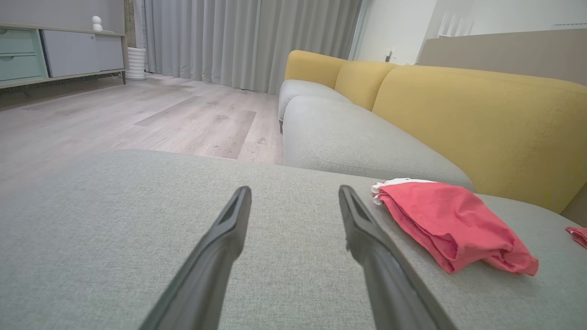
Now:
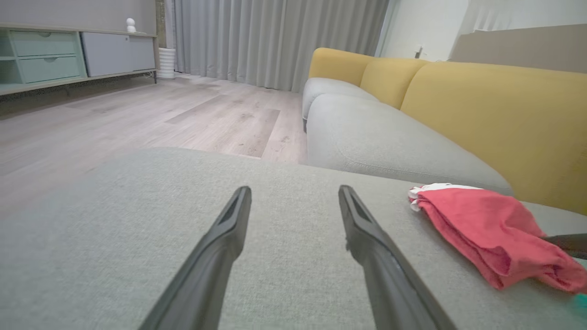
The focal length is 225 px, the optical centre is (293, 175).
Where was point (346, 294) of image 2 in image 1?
[308, 284]
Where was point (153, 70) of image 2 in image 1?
[122, 71]
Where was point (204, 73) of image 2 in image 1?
[177, 74]
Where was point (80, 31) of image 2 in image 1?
[41, 28]
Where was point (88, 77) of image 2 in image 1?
[50, 77]
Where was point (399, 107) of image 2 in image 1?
[370, 108]
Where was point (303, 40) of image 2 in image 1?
[279, 42]
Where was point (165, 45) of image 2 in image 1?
[134, 44]
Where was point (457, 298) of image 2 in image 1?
hidden
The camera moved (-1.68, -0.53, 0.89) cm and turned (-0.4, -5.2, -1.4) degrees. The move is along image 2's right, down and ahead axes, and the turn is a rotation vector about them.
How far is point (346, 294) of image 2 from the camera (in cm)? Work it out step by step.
In image 1: (308, 284)
Lens distortion: small
Corrected for the turn = (308, 284) rotated by (0.4, 5.2, 1.4) degrees = (326, 284)
Shift in x = 326 - 346 = -20 px
Pixels from centre = 326 - 293 = 33 px
Depth = (focal length * move right - pixels from centre * move ahead) / shift = (225 * (-1.68) - 33 * 0.89) / (-20) = (-378 - 29.37) / (-20) = -407.37 / (-20) = 20.4 cm
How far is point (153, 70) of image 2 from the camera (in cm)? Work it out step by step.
In image 1: (122, 71)
Lens distortion: small
Corrected for the turn = (122, 71) rotated by (0.4, 5.2, 1.4) degrees = (154, 72)
Shift in y = 72 - 70 = 2 px, too small to triangulate
Depth by eye: about 235.5 cm
